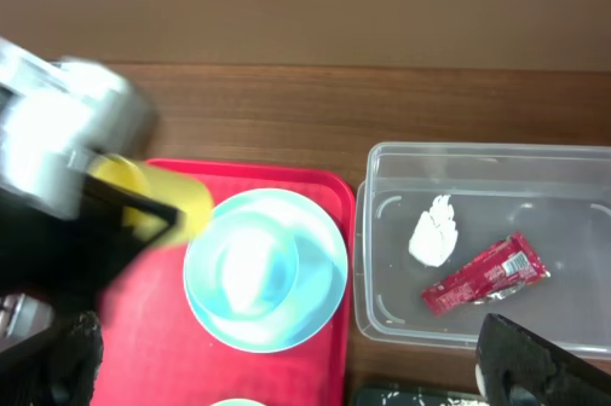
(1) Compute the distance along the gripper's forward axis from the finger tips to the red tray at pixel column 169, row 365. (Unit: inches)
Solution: 9.2
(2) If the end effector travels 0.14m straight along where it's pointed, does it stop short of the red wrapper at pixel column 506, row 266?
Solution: Yes
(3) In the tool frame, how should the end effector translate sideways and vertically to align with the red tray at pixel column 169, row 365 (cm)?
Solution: left by 13.1 and down by 28.2
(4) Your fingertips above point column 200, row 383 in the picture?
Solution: Yes
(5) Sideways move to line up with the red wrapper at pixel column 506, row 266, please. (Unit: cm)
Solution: right by 23.0
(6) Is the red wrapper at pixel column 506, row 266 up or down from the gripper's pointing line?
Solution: down
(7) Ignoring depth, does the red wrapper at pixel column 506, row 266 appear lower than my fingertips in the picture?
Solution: No
